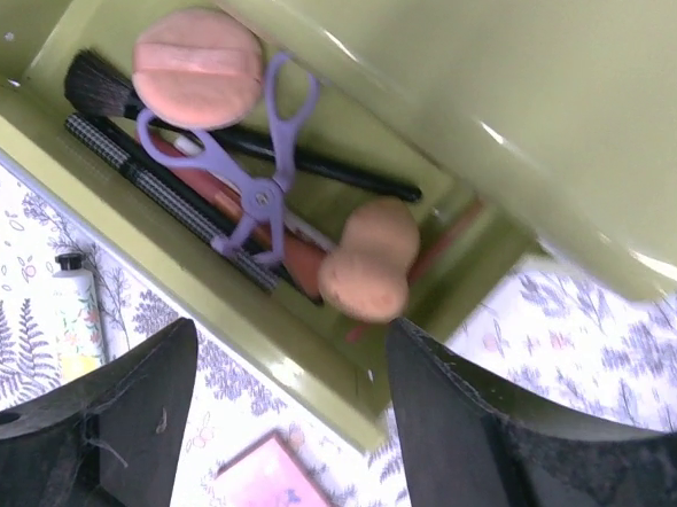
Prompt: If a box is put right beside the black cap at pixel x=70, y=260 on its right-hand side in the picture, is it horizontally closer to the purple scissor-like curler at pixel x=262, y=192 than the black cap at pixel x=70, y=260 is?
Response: Yes.

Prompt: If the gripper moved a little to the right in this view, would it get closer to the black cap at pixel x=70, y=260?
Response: No.

